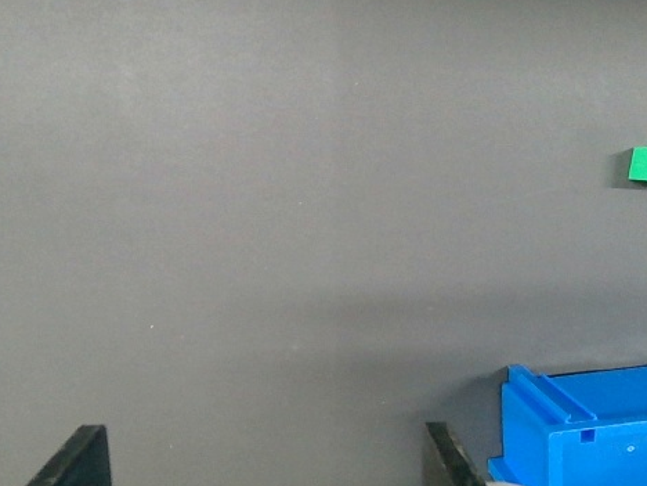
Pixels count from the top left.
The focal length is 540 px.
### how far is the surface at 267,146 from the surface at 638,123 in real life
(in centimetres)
40

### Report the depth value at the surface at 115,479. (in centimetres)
60

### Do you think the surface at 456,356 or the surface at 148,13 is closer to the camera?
surface at 148,13

